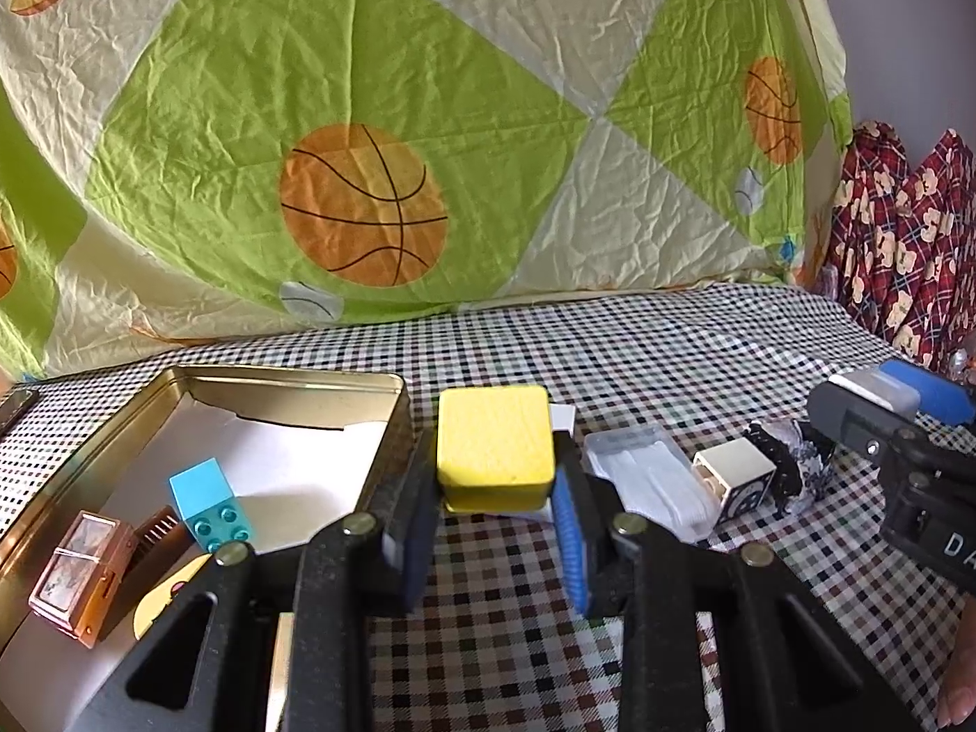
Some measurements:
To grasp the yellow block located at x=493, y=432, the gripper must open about 3 centimetres.
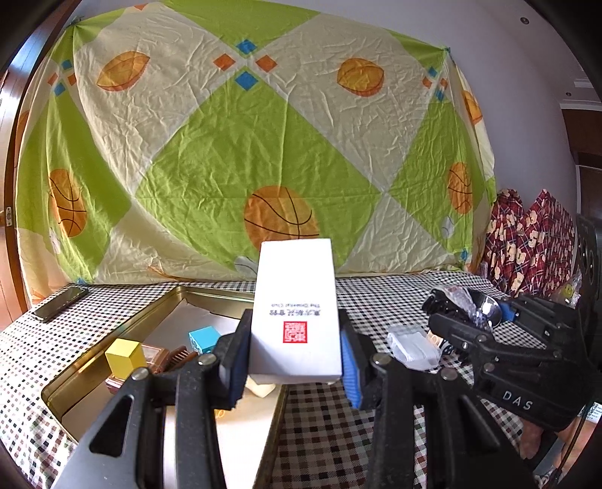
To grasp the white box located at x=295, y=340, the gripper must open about 4 centimetres.
